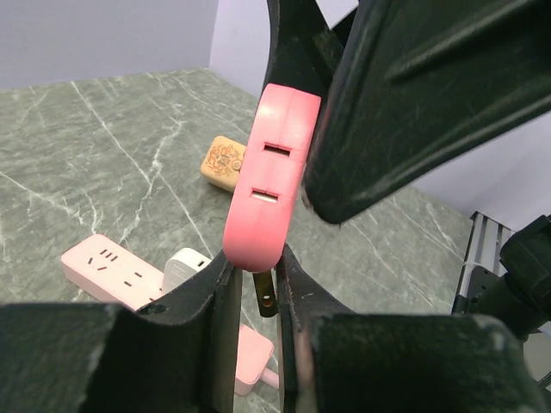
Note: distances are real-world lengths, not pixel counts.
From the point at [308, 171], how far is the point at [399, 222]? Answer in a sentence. The point at [308, 171] and the point at [399, 222] sit about 50.9 cm from each other.
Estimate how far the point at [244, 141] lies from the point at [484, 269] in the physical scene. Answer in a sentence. The real-world distance between the point at [484, 269] and the point at [244, 141] is approximately 43.6 cm.
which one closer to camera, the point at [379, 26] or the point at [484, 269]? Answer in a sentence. In the comparison between the point at [379, 26] and the point at [484, 269], the closer to the camera is the point at [379, 26].
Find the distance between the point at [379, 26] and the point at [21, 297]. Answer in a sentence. As the crow flies, the point at [379, 26] to the point at [21, 297] is 34.0 cm.
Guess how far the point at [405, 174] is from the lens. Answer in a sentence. Along the camera's viewing axis, the point at [405, 174] is 7.7 cm out.
